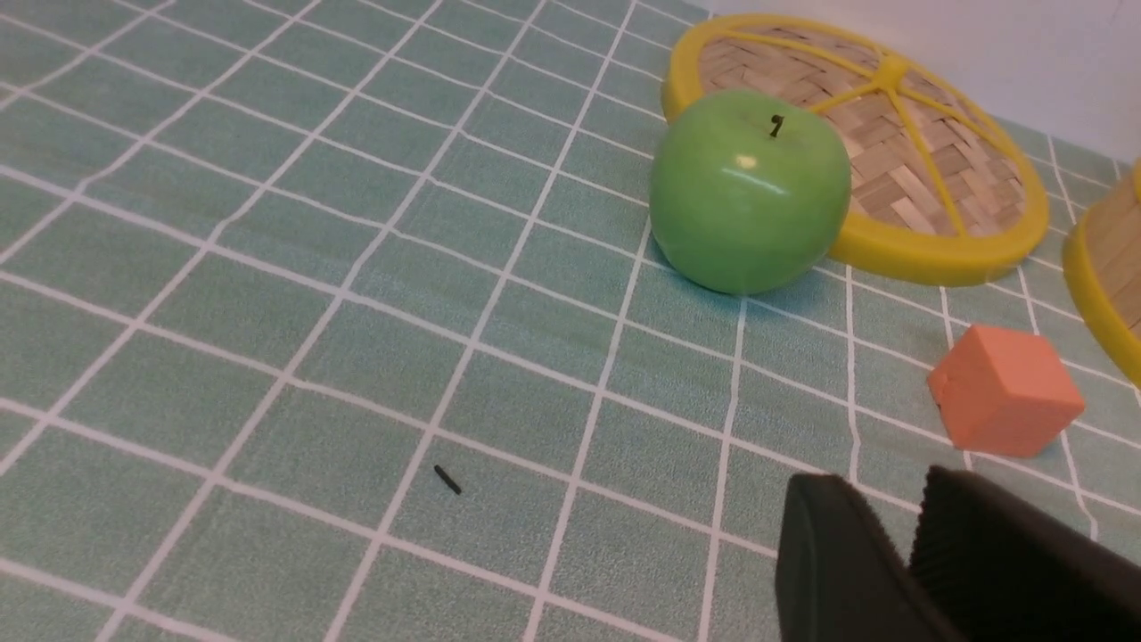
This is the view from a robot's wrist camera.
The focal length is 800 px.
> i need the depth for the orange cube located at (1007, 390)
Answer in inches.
11 inches
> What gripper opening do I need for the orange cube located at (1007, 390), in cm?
5 centimetres
